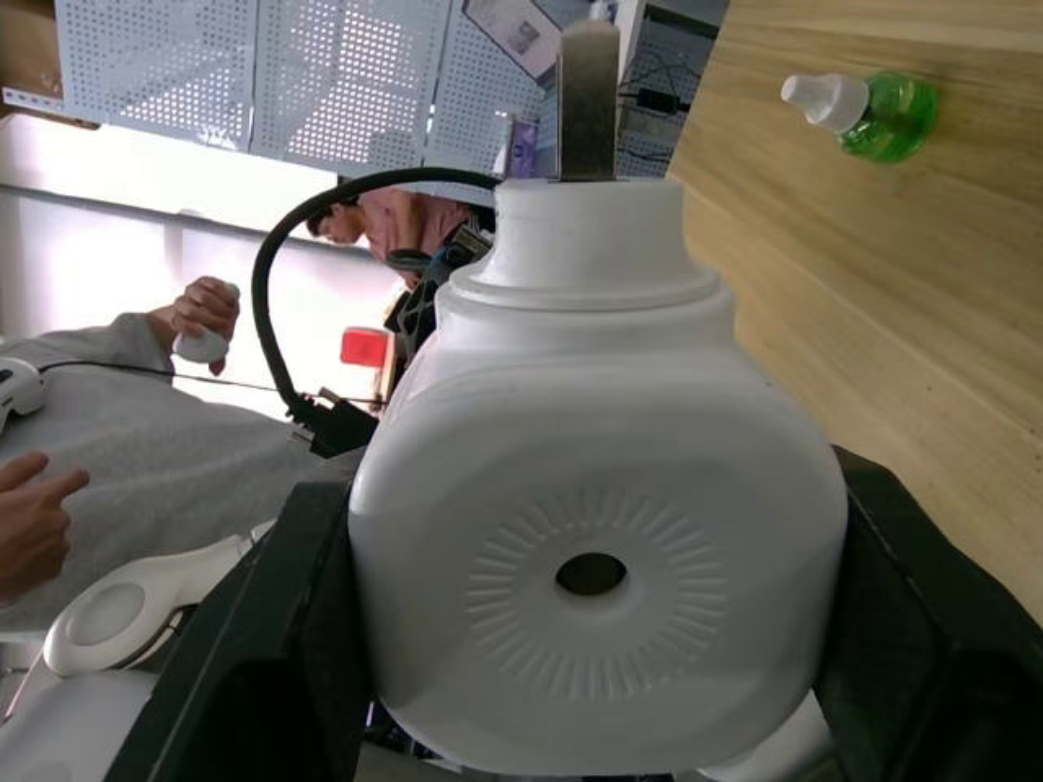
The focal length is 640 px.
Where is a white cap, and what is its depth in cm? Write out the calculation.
Position in the image: (830, 100)
Opposite edges: (786, 82), (862, 111)
Span in pixels = √((862 − 786)² + (111 − 82)²) = 81 px
Actual span ≈ 4.3 cm
Depth = focal length × actual span / span in pixels = 640 × 4.3 / 81 = 34.0 cm
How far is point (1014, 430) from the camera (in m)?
0.264
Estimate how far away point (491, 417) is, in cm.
6.5
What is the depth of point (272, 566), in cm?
6.3
